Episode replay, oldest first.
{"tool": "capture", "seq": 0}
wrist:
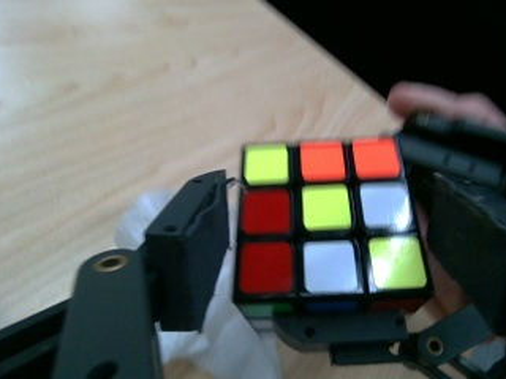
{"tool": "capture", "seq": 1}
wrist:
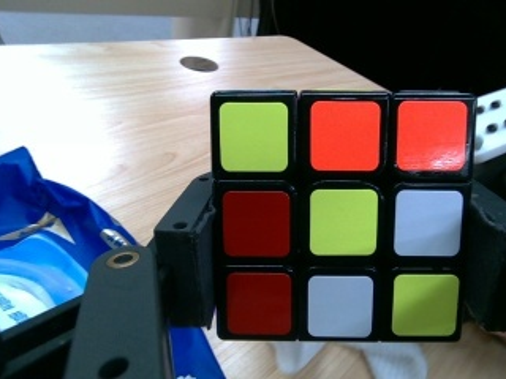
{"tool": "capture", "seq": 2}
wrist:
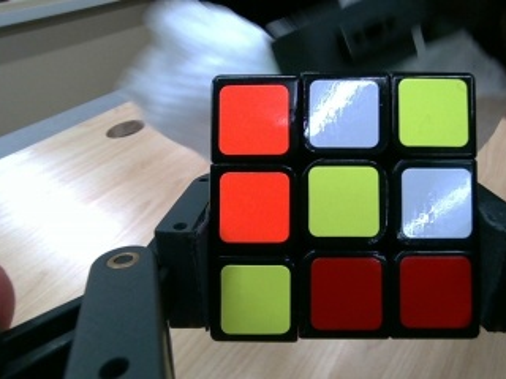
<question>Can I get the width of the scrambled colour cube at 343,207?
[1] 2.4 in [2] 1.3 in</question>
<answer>[1] 2.4 in</answer>
